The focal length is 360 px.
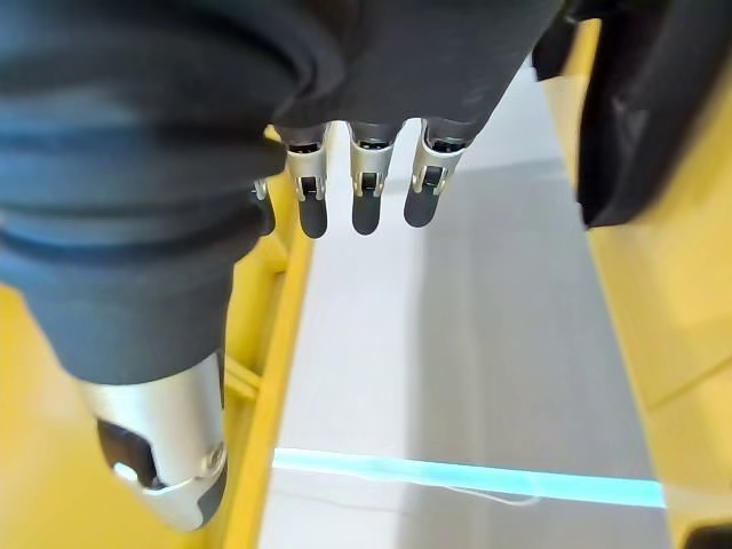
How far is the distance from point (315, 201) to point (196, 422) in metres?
0.135

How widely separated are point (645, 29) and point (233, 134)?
9.58 inches

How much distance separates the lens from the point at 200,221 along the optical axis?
6.5 cm

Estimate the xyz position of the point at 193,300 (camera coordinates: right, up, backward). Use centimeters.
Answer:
(-3.2, -0.2, -7.4)

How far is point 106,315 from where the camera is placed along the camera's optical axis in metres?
0.068

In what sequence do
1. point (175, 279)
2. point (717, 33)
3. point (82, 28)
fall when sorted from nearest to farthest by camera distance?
point (82, 28), point (175, 279), point (717, 33)

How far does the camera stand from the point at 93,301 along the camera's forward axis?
0.066m

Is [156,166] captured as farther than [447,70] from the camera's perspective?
No

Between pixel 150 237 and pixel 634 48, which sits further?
pixel 634 48

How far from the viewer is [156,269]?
0.064m

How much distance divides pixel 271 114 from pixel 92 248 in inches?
1.50

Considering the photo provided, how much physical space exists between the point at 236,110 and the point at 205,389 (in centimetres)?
6.4

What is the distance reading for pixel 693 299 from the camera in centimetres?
19.8

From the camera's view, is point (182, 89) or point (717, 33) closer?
point (182, 89)

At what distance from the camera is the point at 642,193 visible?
0.231m

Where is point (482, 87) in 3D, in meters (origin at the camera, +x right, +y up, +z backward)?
(0.031, 0.047, -0.083)

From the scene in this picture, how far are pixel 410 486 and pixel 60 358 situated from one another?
60.6 centimetres

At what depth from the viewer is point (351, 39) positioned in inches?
2.59

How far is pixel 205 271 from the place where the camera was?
7.1 cm

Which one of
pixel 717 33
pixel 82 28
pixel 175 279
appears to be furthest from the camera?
pixel 717 33

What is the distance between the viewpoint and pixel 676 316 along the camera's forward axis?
0.212 m

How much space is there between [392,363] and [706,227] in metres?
0.518

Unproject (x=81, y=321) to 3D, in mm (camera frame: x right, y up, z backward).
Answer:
(-50, -6, -68)
